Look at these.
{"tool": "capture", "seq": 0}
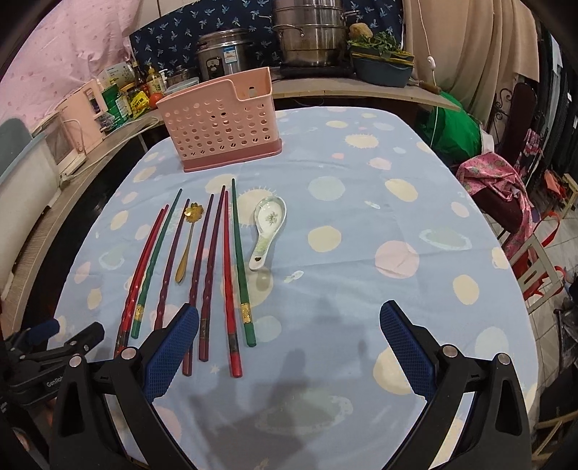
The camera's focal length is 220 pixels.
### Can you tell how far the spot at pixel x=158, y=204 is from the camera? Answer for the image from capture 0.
roughly 31.8 cm

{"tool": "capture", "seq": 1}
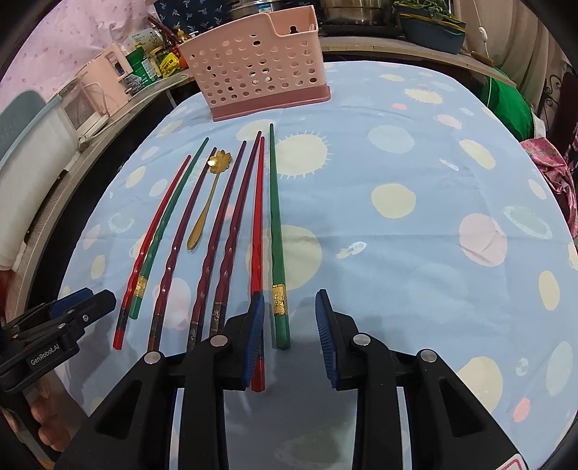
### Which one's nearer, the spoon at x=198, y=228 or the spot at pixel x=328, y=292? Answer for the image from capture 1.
the spot at pixel x=328, y=292

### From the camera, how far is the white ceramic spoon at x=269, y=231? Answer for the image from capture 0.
roughly 24.7 cm

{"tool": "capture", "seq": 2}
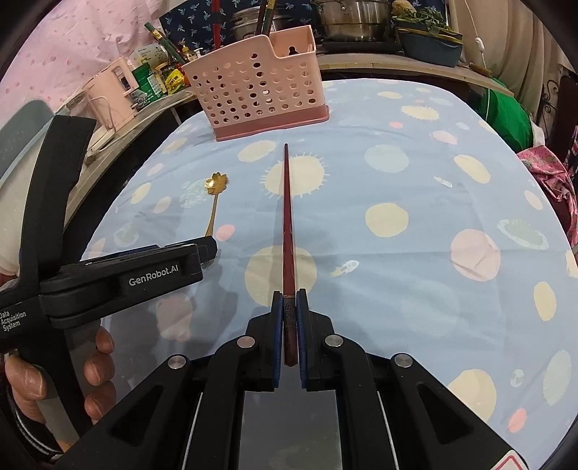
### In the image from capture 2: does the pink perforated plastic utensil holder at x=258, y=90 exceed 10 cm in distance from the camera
yes

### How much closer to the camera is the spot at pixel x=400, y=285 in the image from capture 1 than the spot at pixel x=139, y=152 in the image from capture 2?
41.1 cm

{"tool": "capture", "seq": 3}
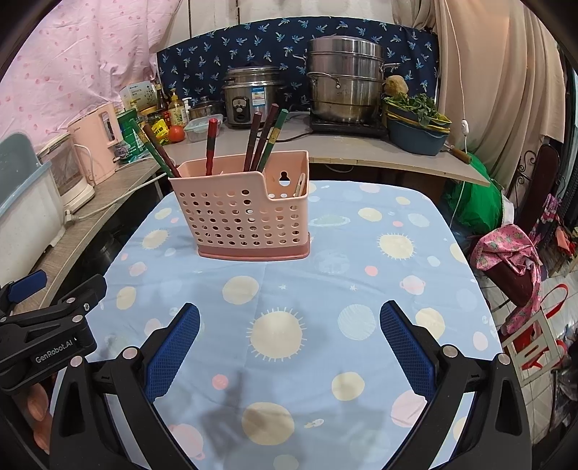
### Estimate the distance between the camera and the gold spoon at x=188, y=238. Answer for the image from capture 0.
roughly 26.2 cm

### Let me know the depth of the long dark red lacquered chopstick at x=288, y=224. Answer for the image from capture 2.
roughly 17.0 cm

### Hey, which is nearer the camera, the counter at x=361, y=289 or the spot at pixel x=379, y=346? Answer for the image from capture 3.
the spot at pixel x=379, y=346

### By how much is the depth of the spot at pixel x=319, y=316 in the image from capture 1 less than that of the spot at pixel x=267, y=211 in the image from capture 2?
9.1 cm

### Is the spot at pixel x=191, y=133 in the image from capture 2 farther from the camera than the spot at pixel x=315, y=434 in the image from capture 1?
yes

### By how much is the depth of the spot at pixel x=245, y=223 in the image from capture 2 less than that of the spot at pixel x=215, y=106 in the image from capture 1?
8.5 cm

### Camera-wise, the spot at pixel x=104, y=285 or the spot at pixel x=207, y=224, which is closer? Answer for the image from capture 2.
the spot at pixel x=104, y=285

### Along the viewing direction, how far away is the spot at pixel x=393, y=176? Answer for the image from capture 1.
roughly 16.6 cm

